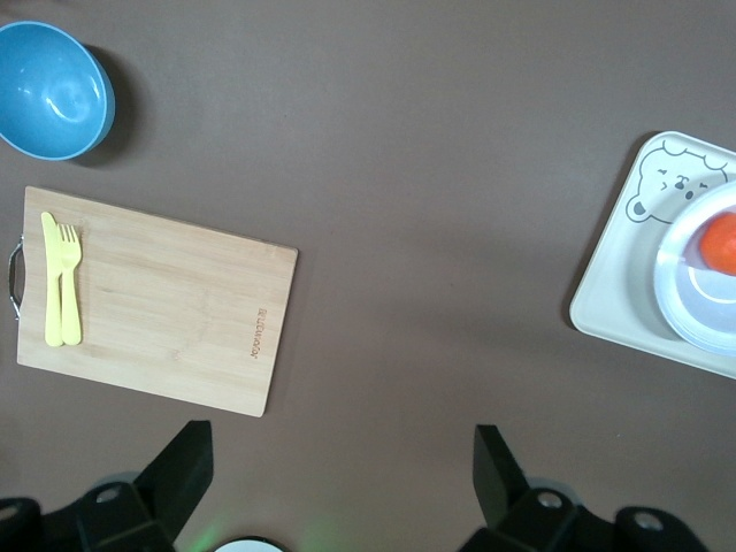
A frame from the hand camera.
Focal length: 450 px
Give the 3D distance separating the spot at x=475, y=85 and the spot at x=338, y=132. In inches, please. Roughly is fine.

7 in.

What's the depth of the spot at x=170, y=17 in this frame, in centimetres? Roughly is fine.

49 cm.

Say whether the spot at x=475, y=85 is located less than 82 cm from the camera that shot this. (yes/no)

Yes.

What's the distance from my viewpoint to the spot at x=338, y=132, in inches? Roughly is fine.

21 in.

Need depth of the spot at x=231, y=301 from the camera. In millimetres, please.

566 mm.

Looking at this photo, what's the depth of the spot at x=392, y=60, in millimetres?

507 mm.

